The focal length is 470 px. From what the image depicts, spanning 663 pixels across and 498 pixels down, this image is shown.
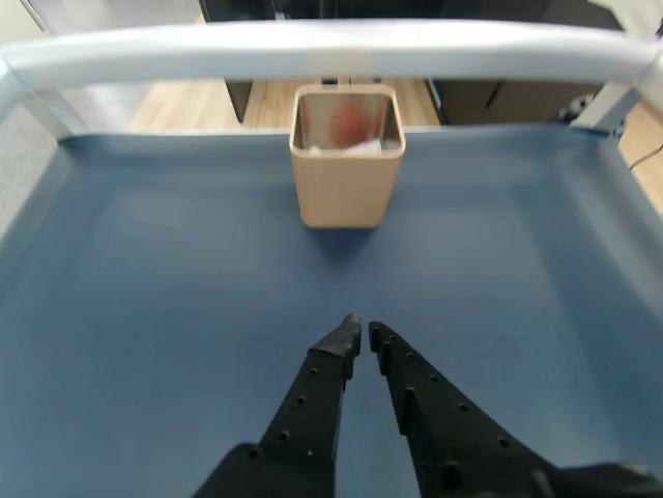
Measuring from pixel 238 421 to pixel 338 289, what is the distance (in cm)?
10.2

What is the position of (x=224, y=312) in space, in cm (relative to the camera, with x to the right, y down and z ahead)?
(-6.0, 4.8, 28.4)

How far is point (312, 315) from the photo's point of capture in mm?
282

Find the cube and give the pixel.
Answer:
(349, 122)

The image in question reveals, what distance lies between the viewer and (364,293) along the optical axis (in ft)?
0.95

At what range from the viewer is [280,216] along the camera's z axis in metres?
0.33

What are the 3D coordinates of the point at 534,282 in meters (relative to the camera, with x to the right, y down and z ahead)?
(0.141, 0.031, 0.288)

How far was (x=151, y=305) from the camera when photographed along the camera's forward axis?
0.943 ft

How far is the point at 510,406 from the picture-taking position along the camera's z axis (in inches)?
9.39

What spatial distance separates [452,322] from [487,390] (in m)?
0.05

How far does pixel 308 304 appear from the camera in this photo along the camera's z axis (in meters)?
0.29

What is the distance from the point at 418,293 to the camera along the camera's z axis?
0.947 ft

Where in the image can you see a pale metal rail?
(332,48)

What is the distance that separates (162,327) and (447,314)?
0.18m

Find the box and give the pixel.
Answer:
(346,190)

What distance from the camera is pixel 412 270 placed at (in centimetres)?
29.9

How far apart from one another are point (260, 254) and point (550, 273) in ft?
0.65
